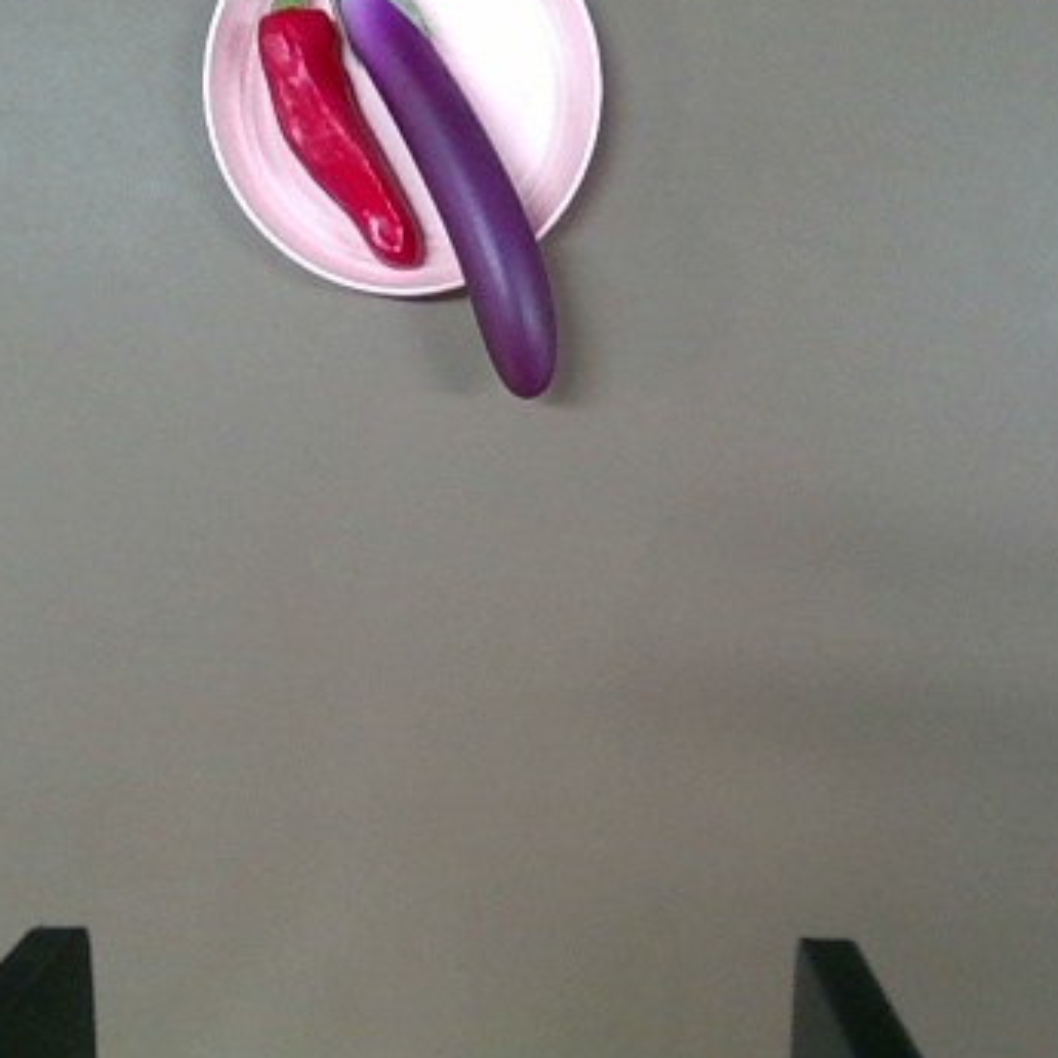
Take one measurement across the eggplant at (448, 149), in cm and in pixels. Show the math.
True size: about 3.7 cm
Edges: (416, 164), (486, 133)
Size in pixels = sqrt((486 - 416)^2 + (164 - 133)^2) = 77 px
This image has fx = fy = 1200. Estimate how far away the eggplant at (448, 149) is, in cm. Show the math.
Depth = focal length * true size / size in pixels = 1200 * 3.7 / 77 = 57.7 cm
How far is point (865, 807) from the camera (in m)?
0.687
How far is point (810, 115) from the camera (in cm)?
61.3
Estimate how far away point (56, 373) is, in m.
0.648
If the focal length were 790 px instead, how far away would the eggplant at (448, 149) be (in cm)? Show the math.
Depth = focal length * true size / size in pixels = 790 * 3.7 / 77 = 38.0 cm
